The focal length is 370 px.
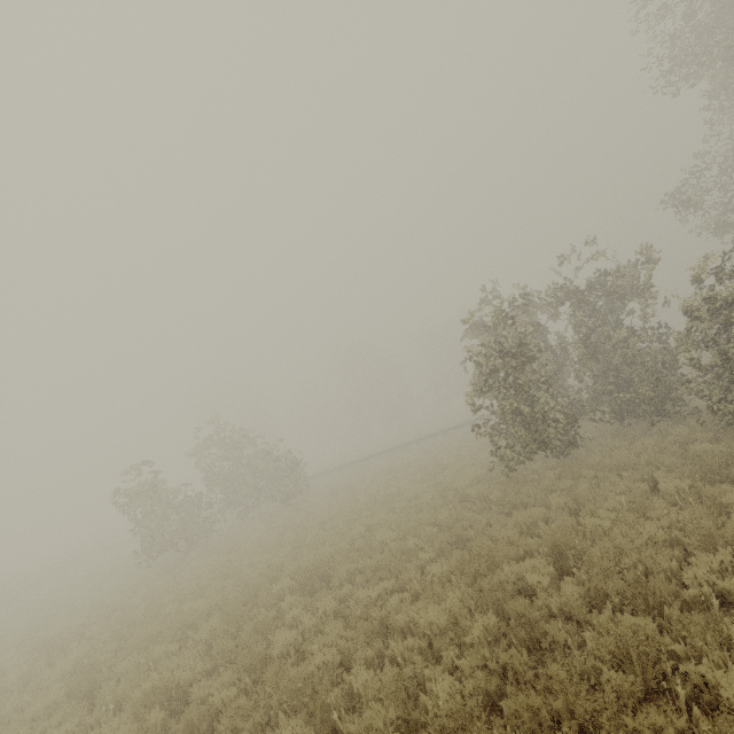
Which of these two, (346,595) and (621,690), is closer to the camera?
(621,690)

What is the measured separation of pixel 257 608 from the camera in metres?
9.77

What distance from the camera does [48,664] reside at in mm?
11609

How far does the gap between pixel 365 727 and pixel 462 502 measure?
8796mm

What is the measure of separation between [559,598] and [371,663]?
10.9 ft

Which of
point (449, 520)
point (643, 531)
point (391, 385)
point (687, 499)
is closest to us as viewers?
point (643, 531)

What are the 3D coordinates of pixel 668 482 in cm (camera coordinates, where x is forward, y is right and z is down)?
(799, 656, 251)

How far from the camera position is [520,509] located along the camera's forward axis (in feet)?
31.9

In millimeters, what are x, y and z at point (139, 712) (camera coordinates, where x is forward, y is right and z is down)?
(7000, -4342, 6595)

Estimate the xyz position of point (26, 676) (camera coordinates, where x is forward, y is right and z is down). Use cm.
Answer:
(1039, -963, 875)

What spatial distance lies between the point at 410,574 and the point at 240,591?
639 cm

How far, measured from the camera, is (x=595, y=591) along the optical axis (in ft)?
18.9

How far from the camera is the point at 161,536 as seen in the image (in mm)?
19453

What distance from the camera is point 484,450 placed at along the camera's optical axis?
18734 millimetres

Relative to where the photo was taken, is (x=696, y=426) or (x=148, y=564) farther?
(x=148, y=564)

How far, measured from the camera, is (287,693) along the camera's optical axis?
579 cm

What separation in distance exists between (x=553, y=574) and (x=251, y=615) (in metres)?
7.61

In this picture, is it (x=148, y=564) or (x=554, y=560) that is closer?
(x=554, y=560)

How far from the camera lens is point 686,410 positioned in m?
13.0

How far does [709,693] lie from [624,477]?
6.78 metres

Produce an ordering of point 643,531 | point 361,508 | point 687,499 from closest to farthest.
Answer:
1. point 643,531
2. point 687,499
3. point 361,508
